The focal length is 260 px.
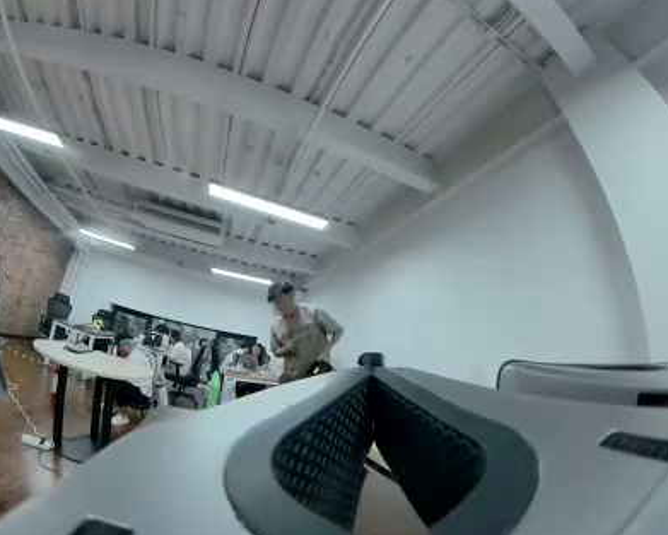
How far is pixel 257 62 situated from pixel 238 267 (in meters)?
4.111

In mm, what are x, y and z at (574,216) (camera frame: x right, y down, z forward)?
(1494, -291, 1169)

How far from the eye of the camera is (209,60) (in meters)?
1.519

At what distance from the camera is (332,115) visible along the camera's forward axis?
73.33 inches

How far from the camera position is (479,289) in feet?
5.935

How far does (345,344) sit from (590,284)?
9.884 feet

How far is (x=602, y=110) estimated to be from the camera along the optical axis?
0.779m

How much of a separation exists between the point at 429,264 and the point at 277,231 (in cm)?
269.0

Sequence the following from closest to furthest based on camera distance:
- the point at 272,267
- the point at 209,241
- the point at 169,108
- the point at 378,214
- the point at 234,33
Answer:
the point at 234,33, the point at 169,108, the point at 378,214, the point at 209,241, the point at 272,267

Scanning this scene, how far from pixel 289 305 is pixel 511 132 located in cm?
216.3

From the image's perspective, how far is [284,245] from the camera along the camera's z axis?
475.7cm

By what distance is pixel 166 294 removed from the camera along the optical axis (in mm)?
4710

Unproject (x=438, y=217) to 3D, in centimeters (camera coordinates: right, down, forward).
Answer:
(101.1, -47.8, 233.4)

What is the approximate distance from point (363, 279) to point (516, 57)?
2923 millimetres

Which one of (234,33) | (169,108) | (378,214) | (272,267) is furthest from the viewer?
(272,267)

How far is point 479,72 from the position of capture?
1.335 metres

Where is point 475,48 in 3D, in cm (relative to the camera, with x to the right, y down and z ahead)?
(90.0, -145.4, 118.4)

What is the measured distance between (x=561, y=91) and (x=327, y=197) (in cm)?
259.1

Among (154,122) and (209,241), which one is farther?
(209,241)

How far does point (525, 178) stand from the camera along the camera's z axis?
1.516m

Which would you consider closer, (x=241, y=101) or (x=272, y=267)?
(x=241, y=101)

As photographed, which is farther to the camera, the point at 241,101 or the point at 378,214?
the point at 378,214

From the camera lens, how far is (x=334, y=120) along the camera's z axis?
1.855m
